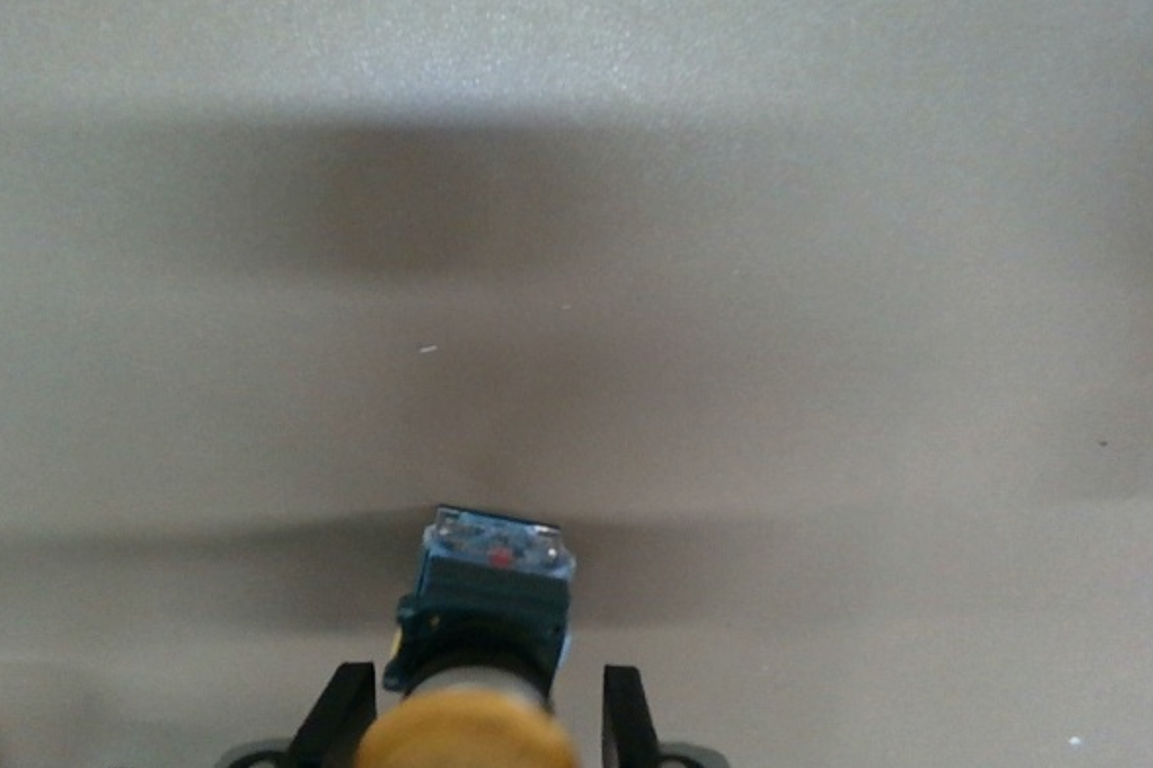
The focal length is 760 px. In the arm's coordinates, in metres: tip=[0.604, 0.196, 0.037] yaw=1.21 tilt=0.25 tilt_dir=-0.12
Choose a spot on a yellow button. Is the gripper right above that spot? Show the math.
Yellow button: pixel (469, 765)
Going straight down, the gripper lands at: (494, 710)
Offset right in the picture ≈ -0.004 m
Offset up in the picture ≈ 0.021 m (measured parallel to the ground, though from here the point appears below the landing spot)
Picture right, in the arm's axes = (cos(yaw), sin(yaw)) = (cos(1.21), sin(1.21)) = (0.353, 0.936)
Picture up, in the arm's axes = (-sin(yaw), cos(yaw)) = (-0.936, 0.353)
Move = offset right · picture right + offset up · picture up = -0.004 · (0.353, 0.936) + 0.021 · (-0.936, 0.353) = (-0.021, 0.004) m
Target = tip + move = (0.604, 0.196) + (-0.021, 0.004) = (0.583, 0.200) m
Distance to move = √((-0.021)² + 0.004²) = 0.021 m
Lined up (within 0.02 m)? 0.021 ≥ 0.02, so no
